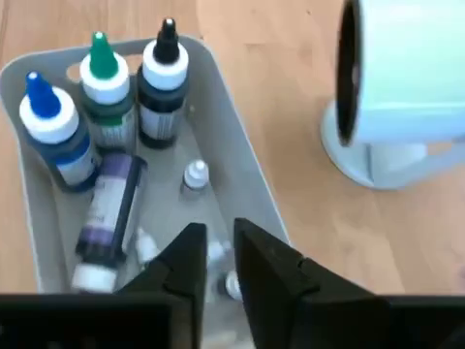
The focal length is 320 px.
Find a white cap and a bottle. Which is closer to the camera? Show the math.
White cap: at (94, 279), depth ≈ 20.4 cm
Bottle: at (163, 71), depth ≈ 18.3 cm
Depths: 18.3 < 20.4
Closer to the camera: bottle
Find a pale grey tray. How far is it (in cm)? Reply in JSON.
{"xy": [212, 140], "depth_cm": 24.4}
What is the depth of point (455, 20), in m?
0.168
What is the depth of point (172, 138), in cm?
25.5
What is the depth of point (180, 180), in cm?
26.2
